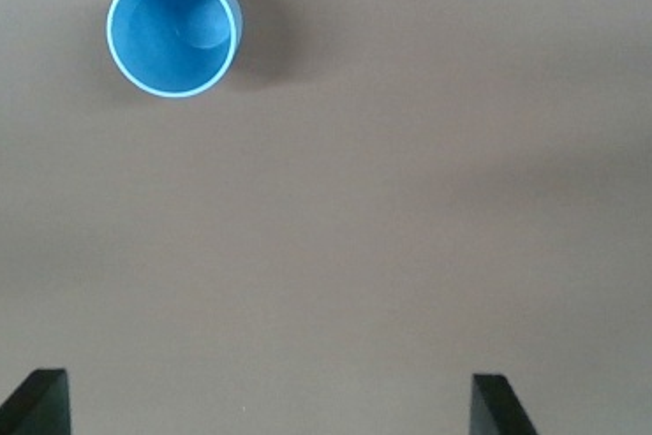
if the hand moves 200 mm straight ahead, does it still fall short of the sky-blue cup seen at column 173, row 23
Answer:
yep
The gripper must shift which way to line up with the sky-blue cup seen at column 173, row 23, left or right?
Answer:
left
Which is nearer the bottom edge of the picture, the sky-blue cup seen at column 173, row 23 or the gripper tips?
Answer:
the gripper tips
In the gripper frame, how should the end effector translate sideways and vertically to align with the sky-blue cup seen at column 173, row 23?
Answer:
left 96 mm, up 107 mm
